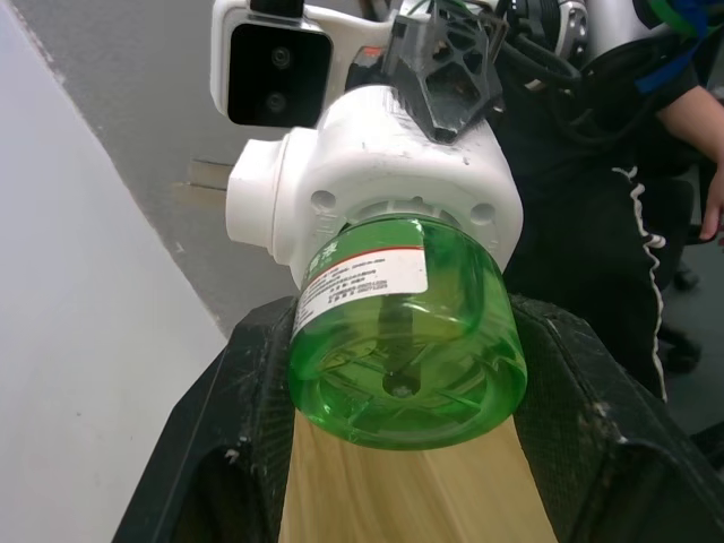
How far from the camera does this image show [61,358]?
0.285 meters

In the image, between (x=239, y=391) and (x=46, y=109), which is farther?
(x=46, y=109)

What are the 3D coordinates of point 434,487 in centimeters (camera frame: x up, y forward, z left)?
(-18.0, 37.3, -6.2)

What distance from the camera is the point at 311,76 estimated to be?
0.176 m

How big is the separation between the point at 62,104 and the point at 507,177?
52.2cm

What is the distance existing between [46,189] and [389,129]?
36.9 centimetres

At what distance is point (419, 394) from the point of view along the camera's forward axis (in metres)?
0.081

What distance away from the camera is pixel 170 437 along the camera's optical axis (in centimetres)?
6.1

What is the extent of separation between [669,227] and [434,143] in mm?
1035

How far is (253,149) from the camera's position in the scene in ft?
0.377

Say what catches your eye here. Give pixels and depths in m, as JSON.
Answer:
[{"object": "person", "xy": [679, 170], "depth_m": 0.880}, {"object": "green liquid bottle", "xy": [407, 338], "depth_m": 0.069}]

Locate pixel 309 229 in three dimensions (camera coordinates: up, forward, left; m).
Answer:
(0.010, 0.102, 0.012)

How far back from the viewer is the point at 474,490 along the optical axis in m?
0.357

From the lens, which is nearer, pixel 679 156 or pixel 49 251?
pixel 49 251

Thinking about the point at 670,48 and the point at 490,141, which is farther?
the point at 670,48

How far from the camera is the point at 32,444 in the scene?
235 millimetres

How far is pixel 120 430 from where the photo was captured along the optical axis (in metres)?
0.308

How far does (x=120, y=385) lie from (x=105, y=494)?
85 millimetres
